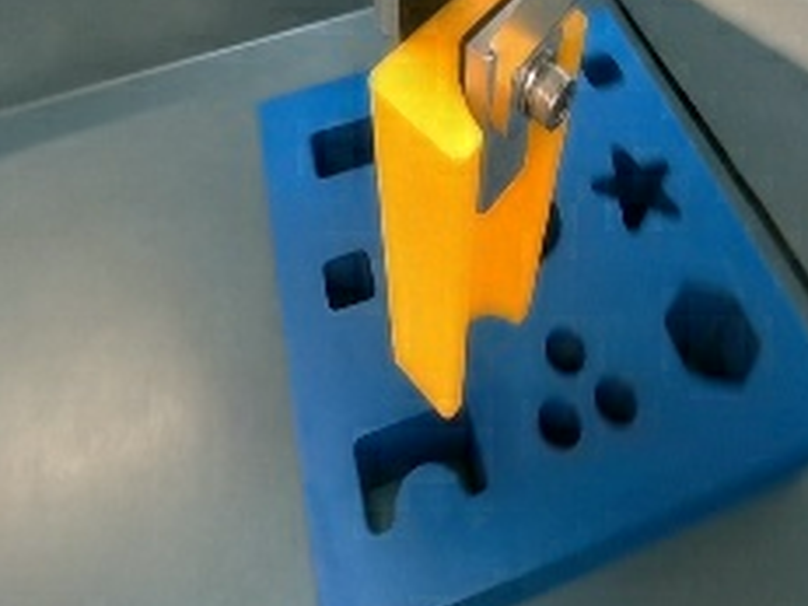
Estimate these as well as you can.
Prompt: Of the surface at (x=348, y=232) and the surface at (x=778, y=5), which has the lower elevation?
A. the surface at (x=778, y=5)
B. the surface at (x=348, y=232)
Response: B. the surface at (x=348, y=232)

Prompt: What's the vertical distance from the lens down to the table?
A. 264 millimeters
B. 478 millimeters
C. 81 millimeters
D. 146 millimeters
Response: A. 264 millimeters

